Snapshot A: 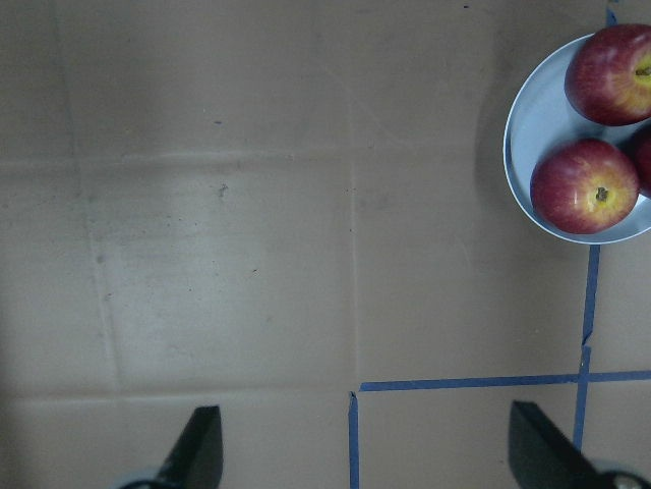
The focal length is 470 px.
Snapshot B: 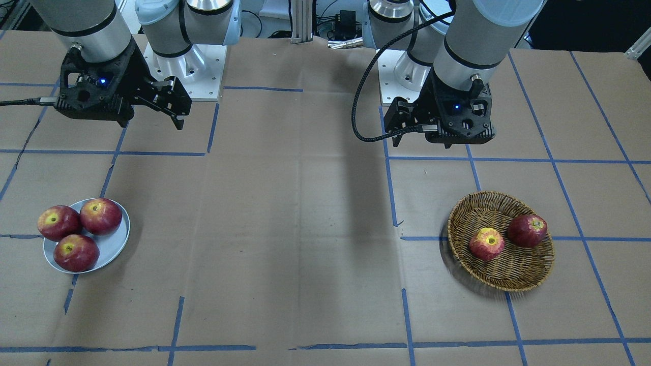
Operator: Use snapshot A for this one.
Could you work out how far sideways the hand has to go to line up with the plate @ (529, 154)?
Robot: Right: 16.8 cm.
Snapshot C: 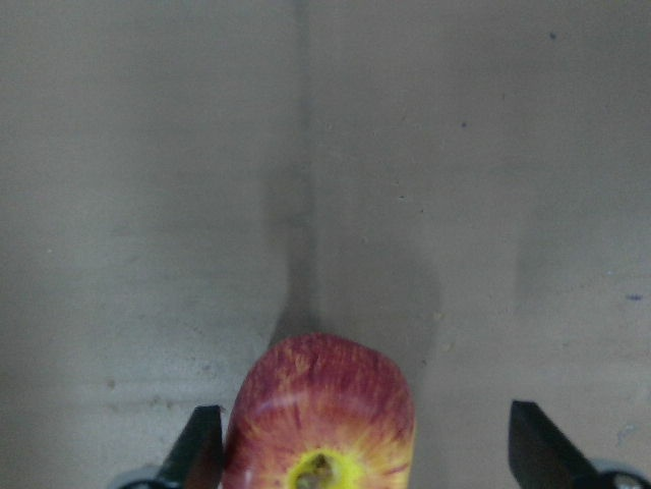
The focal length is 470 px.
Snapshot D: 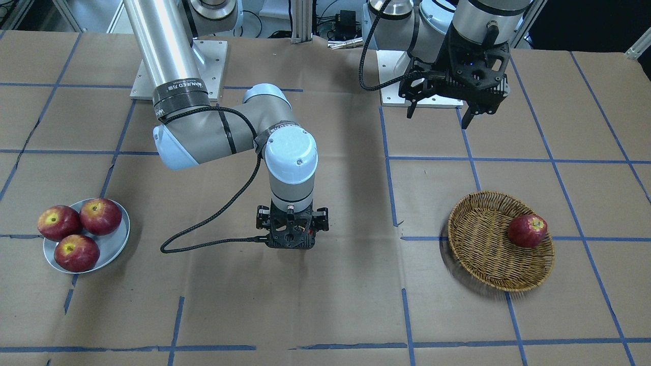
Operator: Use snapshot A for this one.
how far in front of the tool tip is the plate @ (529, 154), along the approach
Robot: Approx. 28.1 cm.
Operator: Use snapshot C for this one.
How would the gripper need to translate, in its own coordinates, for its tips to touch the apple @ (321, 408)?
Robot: Left: 1.4 cm, then up: 1.3 cm, then back: 2.1 cm.
